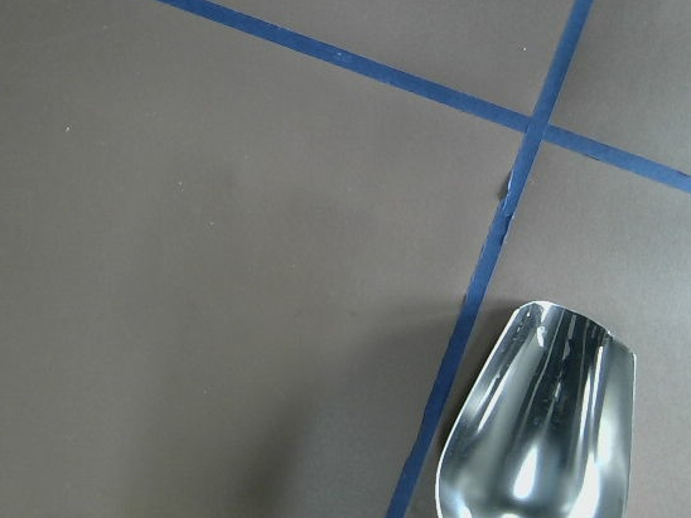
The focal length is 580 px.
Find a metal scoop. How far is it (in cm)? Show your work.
Pixel: (531, 480)
Opposite edges: (454, 425), (631, 435)
Size in pixels = sqrt((631 - 454)^2 + (435 - 425)^2) = 177 px
Real size: about 9.8 cm
Depth = focal length * real size / size in pixels = 580 * 9.8 / 177 = 32.1 cm
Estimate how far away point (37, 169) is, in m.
0.343
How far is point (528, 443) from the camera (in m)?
0.318
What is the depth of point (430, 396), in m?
0.336
